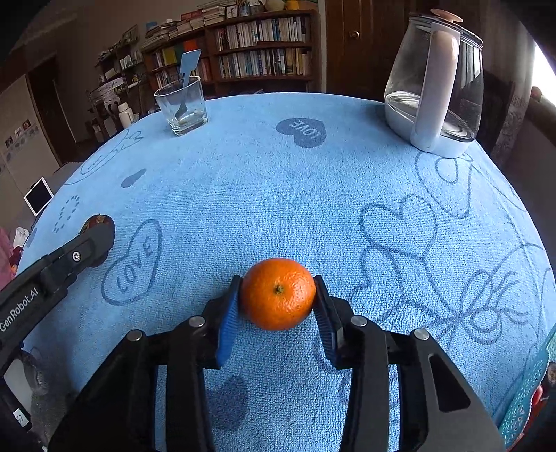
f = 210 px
depth to the brown fruit at pixel x=95, y=219: 11 cm.
the surface at x=362, y=76 depth value: 121 cm.
the orange mandarin at pixel x=278, y=294 z-depth: 9 cm.
the surface at x=293, y=253 camera distance: 14 cm.
the surface at x=362, y=188 distance from lens: 17 cm.
